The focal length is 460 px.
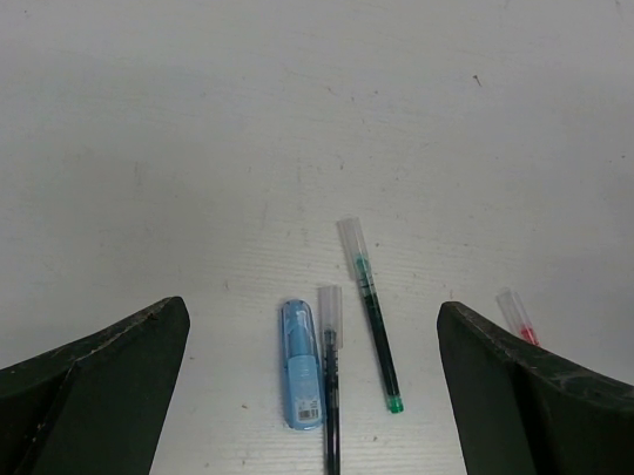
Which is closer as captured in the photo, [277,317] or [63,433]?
[63,433]

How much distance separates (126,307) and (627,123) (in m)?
0.438

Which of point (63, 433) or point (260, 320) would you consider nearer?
point (63, 433)

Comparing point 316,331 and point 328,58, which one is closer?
point 316,331

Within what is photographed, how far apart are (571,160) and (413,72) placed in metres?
0.154

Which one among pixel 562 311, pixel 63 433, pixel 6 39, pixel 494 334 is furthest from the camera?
pixel 562 311

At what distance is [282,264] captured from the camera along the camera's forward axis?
1.053 feet

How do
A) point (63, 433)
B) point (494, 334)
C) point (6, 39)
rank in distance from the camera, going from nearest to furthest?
point (63, 433)
point (494, 334)
point (6, 39)

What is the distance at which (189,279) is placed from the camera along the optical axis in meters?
0.307

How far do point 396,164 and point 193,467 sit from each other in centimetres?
25.3

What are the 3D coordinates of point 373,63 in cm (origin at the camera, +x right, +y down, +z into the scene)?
(4.4, -13.4, 36.0)

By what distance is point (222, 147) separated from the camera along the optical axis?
12.79 inches

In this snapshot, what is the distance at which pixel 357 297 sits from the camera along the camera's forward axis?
32.9 cm

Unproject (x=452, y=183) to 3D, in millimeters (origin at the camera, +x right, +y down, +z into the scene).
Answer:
(106, -42, 358)

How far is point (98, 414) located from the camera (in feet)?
0.309

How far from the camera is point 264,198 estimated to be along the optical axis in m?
0.326

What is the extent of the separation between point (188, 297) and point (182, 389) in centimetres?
6.0

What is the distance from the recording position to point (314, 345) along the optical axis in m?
0.309

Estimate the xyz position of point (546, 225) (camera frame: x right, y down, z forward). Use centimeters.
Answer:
(18.7, -0.9, 37.1)

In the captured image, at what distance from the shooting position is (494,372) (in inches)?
3.80

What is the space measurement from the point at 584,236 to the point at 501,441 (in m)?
0.343

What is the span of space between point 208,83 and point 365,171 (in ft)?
0.420

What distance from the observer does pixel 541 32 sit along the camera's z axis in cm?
39.9
